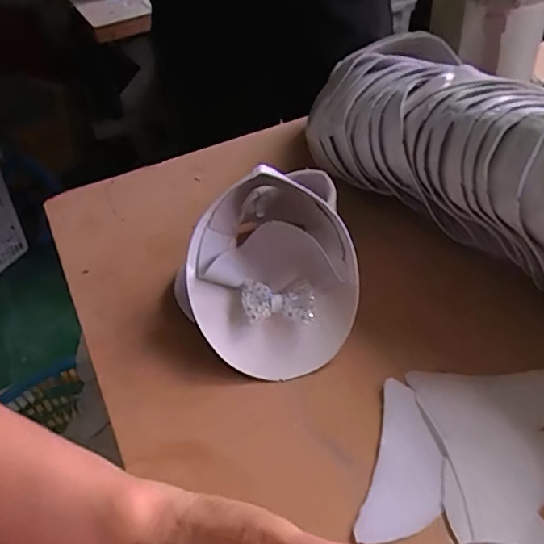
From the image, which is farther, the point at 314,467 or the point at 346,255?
the point at 346,255

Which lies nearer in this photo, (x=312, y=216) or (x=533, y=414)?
(x=533, y=414)

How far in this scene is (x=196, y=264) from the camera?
1.351 ft

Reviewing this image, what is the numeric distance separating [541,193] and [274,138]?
0.368 meters

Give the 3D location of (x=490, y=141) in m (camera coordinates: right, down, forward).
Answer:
(0.161, -0.096, 0.391)

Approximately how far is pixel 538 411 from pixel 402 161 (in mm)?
233

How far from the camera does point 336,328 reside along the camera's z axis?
0.399 metres

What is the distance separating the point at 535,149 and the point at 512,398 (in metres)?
0.171

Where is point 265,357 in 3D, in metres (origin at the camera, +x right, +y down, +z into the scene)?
(-0.004, 0.063, 0.391)

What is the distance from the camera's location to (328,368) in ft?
1.271

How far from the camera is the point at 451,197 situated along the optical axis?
426 millimetres

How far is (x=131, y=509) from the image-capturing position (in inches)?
8.57

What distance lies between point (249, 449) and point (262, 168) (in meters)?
0.210

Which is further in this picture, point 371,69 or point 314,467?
point 371,69

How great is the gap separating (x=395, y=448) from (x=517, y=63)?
0.443 m

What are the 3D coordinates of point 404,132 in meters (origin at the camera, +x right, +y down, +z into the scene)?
(0.116, -0.121, 0.461)

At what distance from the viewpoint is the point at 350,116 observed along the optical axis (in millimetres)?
500

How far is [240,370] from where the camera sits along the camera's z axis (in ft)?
1.275

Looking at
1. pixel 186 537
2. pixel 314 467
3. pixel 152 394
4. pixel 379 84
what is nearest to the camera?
pixel 186 537

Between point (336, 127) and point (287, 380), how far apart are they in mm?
258

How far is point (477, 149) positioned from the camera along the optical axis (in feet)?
1.312

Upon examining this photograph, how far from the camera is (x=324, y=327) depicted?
1.311ft

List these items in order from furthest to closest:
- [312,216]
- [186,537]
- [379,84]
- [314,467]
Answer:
[379,84] → [312,216] → [314,467] → [186,537]
